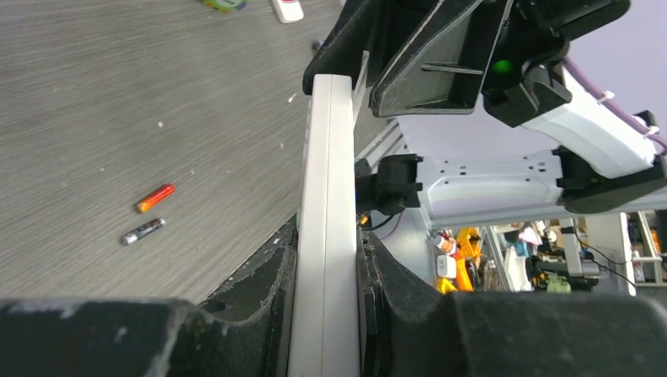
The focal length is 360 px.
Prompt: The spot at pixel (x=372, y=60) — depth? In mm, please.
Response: The camera is 221 millimeters from the spot at pixel (x=372, y=60).

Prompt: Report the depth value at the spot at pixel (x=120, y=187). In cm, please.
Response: It's roughly 35.6 centimeters from the lens.

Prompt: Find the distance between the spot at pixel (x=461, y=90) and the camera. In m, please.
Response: Close to 0.211 meters.

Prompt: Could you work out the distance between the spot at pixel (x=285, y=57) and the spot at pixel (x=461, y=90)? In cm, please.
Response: Approximately 43.5 centimeters.

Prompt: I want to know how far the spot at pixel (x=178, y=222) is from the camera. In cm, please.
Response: Estimated at 39.8 centimeters.

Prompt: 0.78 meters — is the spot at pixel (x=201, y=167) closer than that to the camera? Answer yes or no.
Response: yes

